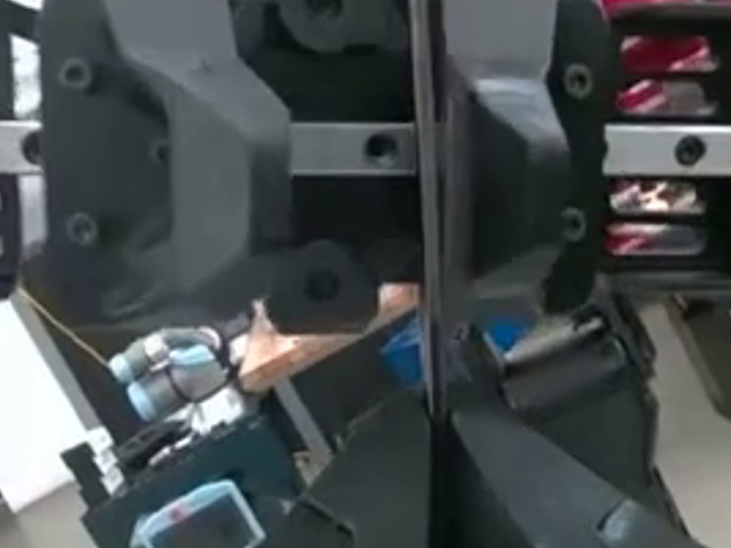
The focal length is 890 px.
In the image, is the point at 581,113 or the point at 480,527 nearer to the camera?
the point at 480,527

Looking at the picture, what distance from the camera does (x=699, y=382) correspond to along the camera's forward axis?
320.1cm

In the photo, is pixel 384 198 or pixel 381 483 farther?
pixel 384 198

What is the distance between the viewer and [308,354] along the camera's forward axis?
256.3 centimetres

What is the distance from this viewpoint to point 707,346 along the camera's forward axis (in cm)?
290.2

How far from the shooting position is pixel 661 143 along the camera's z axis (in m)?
0.172

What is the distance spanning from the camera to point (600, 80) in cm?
16.0

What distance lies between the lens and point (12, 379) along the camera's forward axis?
14.897ft

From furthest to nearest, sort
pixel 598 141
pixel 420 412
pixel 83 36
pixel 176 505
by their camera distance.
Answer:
pixel 176 505 → pixel 598 141 → pixel 83 36 → pixel 420 412

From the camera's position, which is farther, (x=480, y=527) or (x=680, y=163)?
(x=680, y=163)

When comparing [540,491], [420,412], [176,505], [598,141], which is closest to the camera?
[540,491]

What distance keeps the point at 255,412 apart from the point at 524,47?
95.15 inches

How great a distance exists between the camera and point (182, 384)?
2.477 m

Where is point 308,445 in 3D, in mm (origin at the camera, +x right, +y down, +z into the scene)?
(-181, 527, 2730)

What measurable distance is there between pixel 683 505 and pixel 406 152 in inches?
107.83

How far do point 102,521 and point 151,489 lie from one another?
0.616 ft

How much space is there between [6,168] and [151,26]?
40mm

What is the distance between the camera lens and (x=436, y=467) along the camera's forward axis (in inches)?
3.39

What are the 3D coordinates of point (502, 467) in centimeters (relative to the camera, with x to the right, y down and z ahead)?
(1.2, 1.8, 8.2)

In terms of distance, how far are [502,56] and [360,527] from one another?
10.0 centimetres

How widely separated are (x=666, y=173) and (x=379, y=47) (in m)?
0.061

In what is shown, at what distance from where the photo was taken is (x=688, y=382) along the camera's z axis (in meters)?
3.398

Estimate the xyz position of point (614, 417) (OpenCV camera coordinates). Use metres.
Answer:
(0.133, 0.077, 0.480)
